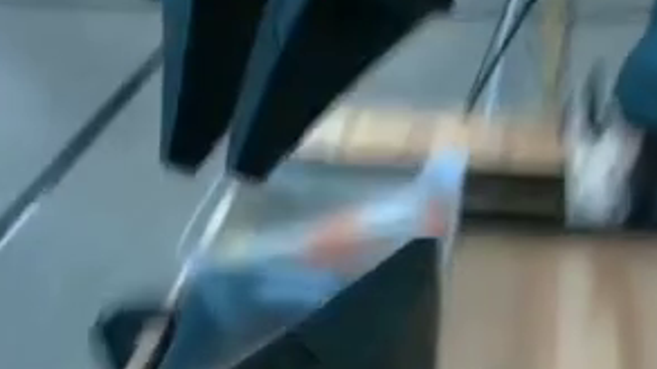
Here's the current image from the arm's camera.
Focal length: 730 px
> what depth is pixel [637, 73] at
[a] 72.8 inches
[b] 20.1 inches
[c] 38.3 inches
[b] 20.1 inches
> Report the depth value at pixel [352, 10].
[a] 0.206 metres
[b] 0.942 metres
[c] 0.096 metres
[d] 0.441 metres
[a] 0.206 metres
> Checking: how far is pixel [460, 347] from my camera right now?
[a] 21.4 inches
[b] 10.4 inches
[a] 21.4 inches
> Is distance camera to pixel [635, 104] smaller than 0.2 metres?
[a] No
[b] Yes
[a] No
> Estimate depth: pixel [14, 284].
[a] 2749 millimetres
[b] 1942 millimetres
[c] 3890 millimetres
[b] 1942 millimetres
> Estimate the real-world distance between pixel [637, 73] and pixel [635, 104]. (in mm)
24 millimetres
